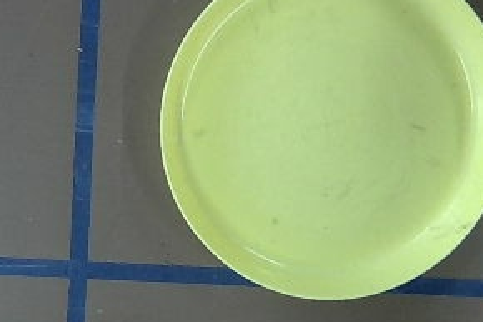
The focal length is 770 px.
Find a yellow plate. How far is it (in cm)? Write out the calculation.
Location: (333, 124)
Endpoints: (212, 0), (457, 245)
Apparent size = √((457 − 212)² + (245 − 0)²) = 346 px
Physical size ≈ 18.7 cm
Distance from the camera = focal length × physical size / apparent size = 770 × 18.7 / 346 = 41.6 cm
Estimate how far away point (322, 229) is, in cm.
42.5
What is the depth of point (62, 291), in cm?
42.8
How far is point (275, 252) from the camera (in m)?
0.423
